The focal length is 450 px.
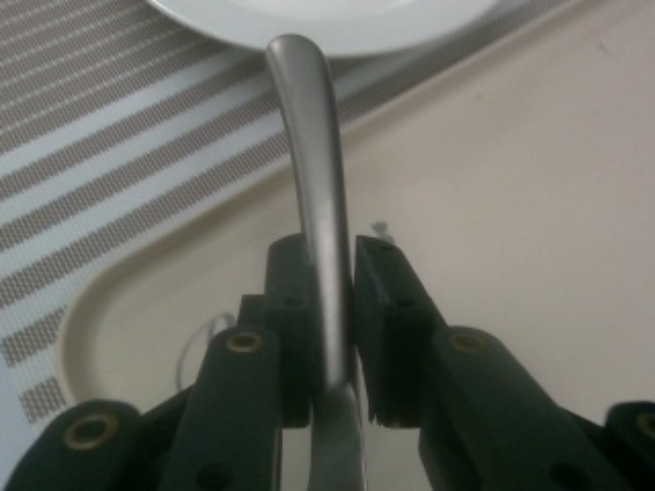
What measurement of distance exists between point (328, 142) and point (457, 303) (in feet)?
0.335

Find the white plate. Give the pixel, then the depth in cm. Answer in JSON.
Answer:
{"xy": [336, 25], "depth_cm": 19.2}

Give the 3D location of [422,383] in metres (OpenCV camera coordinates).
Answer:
(0.016, 0.023, 0.075)

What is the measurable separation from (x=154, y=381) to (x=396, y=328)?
0.368 feet

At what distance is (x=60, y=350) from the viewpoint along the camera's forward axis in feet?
0.465

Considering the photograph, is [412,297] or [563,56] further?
[563,56]

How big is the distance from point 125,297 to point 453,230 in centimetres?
13.2

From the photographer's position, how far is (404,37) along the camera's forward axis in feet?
0.611

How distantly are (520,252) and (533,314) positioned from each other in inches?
1.00

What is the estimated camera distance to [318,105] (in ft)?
0.333

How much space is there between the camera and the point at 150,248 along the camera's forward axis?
16.2 cm

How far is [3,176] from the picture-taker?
0.177 m

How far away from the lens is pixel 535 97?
0.219 m

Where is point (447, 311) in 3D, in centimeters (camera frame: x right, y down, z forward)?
(4.5, 2.5, 17.4)

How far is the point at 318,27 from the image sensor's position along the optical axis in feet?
0.619

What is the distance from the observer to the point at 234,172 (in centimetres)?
19.0

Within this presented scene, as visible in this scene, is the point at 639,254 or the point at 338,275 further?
the point at 639,254

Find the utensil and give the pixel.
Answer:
(312, 131)
